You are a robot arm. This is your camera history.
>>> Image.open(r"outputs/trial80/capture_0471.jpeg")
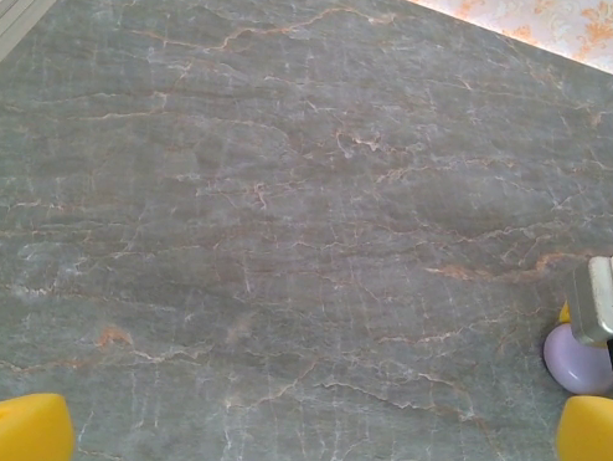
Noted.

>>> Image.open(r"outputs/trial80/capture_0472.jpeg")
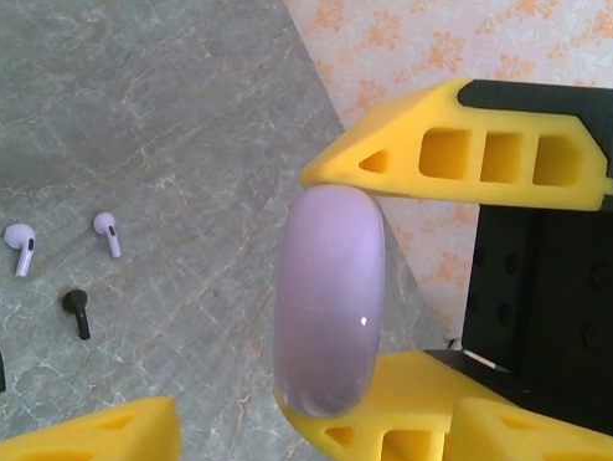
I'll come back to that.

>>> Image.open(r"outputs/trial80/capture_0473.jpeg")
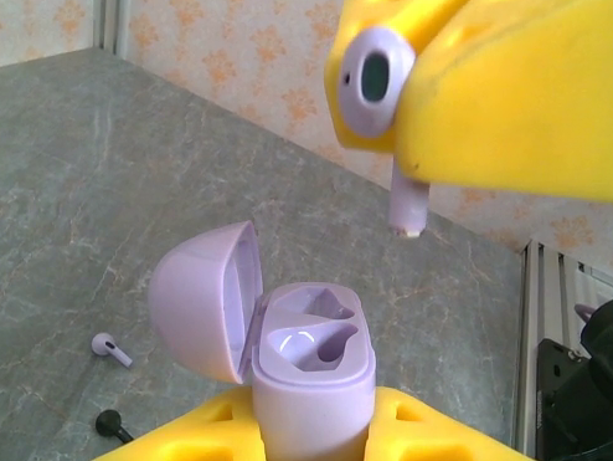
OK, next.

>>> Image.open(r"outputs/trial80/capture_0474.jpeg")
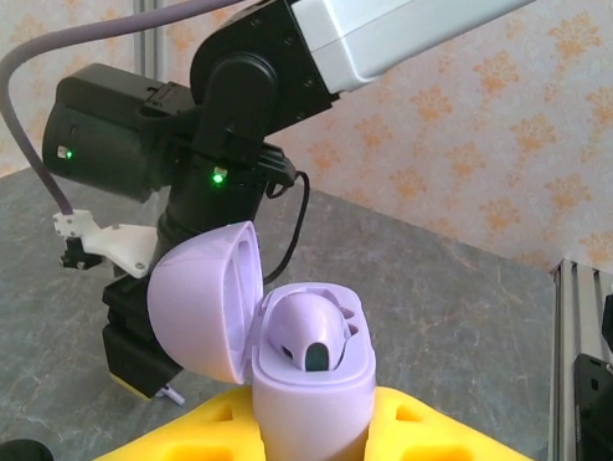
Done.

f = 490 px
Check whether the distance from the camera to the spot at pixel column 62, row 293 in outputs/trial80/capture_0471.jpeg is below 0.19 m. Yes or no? No
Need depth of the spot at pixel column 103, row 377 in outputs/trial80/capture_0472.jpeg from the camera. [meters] 0.312 m
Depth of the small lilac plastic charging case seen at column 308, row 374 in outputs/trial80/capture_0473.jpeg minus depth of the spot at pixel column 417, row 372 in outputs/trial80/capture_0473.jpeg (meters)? -0.354 m
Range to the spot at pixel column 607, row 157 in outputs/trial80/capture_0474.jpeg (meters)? 0.618 m
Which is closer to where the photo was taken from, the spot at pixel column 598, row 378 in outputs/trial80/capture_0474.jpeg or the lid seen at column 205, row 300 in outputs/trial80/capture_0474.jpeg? The lid seen at column 205, row 300 in outputs/trial80/capture_0474.jpeg
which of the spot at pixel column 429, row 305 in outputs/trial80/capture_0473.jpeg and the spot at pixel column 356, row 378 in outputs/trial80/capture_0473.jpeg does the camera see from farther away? The spot at pixel column 429, row 305 in outputs/trial80/capture_0473.jpeg
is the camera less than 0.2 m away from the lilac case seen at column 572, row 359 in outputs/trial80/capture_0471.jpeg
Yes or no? No
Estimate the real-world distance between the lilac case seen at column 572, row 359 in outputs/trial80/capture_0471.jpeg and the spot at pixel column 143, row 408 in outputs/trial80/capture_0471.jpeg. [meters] 0.274 m
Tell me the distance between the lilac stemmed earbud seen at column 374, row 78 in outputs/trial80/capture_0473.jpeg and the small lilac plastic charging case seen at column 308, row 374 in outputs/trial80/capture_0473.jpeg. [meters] 0.044 m
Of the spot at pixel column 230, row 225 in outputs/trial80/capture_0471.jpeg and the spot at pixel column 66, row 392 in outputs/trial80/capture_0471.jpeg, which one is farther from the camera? The spot at pixel column 230, row 225 in outputs/trial80/capture_0471.jpeg
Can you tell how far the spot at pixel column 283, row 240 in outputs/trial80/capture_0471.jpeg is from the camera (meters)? 0.346 m
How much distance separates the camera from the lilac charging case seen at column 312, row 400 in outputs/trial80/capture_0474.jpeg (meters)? 0.069 m
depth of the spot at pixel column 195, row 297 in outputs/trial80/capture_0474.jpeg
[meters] 0.073 m
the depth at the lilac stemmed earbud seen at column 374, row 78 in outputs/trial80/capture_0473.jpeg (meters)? 0.068 m
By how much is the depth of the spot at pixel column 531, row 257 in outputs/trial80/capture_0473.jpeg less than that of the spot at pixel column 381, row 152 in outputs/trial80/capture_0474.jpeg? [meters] 0.099 m
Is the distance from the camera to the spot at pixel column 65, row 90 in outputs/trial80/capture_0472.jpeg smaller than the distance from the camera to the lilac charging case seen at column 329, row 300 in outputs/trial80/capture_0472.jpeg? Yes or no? No
